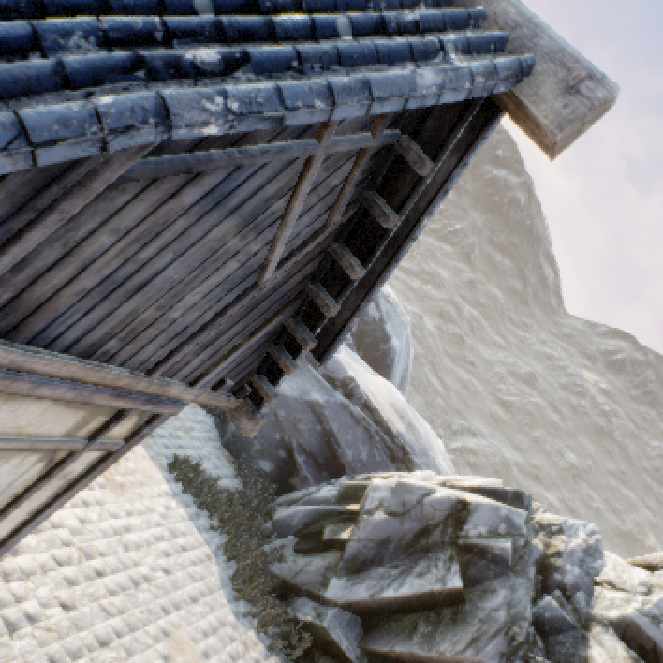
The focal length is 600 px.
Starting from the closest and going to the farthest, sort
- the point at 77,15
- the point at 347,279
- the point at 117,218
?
the point at 77,15
the point at 117,218
the point at 347,279

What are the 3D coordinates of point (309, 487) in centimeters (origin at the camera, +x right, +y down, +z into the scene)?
(-43, 358, 1367)

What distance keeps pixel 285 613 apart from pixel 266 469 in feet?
14.0

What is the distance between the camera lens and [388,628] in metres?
9.83

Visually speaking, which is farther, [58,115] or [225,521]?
[225,521]

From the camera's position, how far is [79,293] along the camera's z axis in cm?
304

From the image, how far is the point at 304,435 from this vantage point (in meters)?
14.2

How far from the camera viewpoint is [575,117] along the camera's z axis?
9.24ft

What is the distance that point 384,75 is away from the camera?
239cm

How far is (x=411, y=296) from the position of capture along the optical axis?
6184 centimetres

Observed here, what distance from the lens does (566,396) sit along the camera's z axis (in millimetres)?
76295

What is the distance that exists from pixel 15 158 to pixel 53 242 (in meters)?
1.02

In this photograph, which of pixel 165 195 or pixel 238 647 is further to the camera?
pixel 238 647

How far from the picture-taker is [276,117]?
2151 mm

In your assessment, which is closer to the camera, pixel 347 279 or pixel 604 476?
pixel 347 279

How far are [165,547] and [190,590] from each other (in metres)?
0.73

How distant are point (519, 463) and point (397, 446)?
135 feet

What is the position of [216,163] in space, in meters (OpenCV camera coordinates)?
(-0.51, -0.76, 2.83)

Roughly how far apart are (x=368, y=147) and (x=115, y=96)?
1842mm

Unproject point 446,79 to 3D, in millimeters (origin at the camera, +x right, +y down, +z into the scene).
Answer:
(506, -1079, 2573)

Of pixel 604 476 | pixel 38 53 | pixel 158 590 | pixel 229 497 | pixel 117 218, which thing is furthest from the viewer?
pixel 604 476

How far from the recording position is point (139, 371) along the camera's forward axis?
4.01m

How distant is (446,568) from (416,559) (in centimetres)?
61
